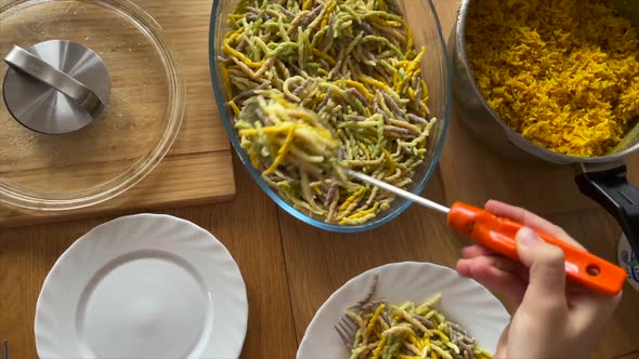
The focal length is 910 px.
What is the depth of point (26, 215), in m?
0.78
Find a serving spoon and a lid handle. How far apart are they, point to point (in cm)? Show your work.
Serving spoon: pixel (493, 229), depth ≈ 69.2 cm
Lid handle: pixel (53, 78), depth ≈ 76.8 cm
Gap in the image plane ≈ 37.9 cm
Depth gap = 76.8 − 69.2 = 7.6 cm
Straight-line distance = √(gap in the image plane² + depth gap²) = √(37.9² + 7.6²) = 38.7 cm
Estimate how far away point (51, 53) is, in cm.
80.3
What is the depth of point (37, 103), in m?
0.79
